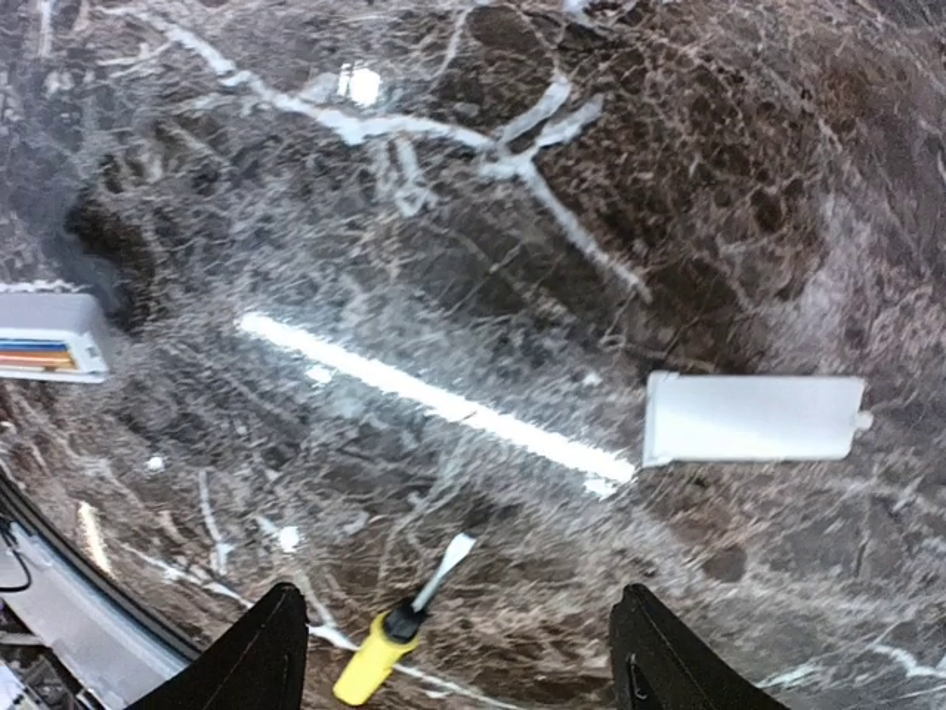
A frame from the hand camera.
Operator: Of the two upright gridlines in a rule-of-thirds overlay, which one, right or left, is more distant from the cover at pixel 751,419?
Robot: Left.
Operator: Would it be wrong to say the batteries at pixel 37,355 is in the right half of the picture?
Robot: Yes.
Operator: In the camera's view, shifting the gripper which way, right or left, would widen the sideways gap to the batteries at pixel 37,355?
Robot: Right.
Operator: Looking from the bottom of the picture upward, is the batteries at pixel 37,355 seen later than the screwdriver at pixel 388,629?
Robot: Yes.
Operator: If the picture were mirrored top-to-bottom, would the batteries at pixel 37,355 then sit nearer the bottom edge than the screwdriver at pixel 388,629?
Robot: Yes.
